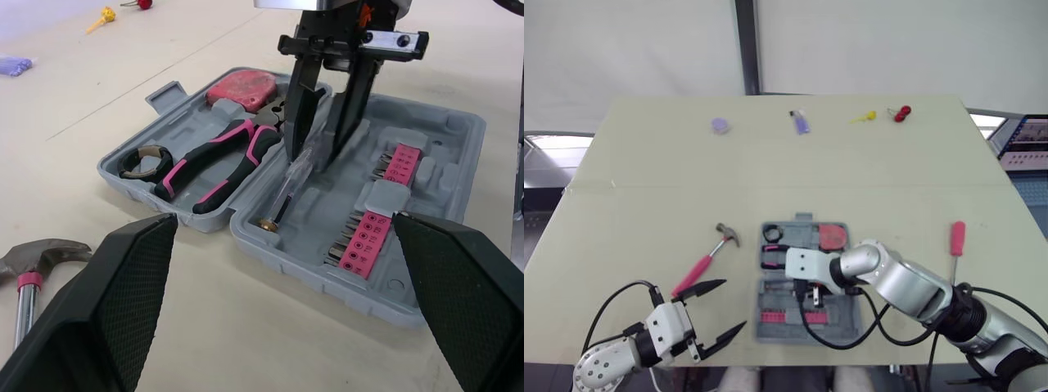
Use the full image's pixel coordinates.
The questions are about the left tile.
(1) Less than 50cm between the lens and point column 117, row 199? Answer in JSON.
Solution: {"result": true}
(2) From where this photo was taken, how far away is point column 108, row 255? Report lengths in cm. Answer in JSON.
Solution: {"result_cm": 6.8}
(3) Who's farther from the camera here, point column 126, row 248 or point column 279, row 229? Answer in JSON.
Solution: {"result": "point column 279, row 229"}
